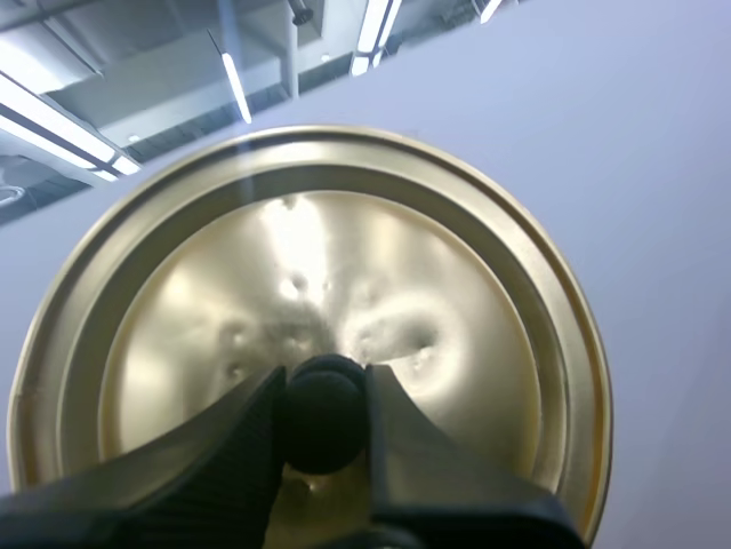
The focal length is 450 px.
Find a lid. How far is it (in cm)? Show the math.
Location: (288, 245)
Opposite edges: (49, 294), (600, 346)
Size in pixels = √((600 − 49)² + (346 − 294)²) = 553 px
True size ≈ 17.3 cm
Depth = focal length × true size ÷ size in pixels = 450 × 17.3 ÷ 553 = 14.1 cm
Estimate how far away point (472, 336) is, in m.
0.147
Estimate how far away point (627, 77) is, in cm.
53.8
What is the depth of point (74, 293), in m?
0.139
